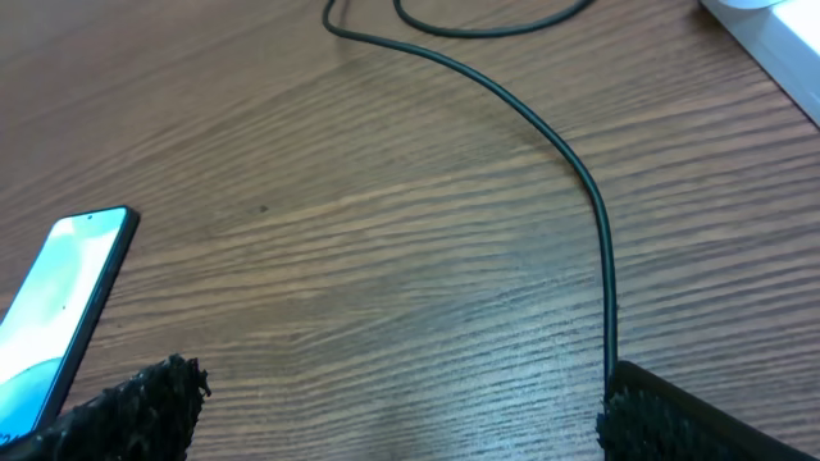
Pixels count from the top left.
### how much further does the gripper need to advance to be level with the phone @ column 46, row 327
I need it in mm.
About 127 mm

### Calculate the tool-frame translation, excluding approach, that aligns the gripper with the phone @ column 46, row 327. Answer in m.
0.217 m left, 0.085 m down

